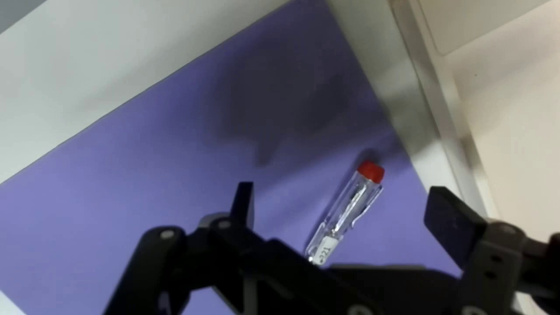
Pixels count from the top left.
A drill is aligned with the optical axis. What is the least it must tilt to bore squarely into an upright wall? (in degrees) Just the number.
75

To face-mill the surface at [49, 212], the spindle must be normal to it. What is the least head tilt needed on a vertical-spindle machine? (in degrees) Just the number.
1

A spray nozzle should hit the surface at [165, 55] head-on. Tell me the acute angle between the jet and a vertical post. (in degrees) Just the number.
0

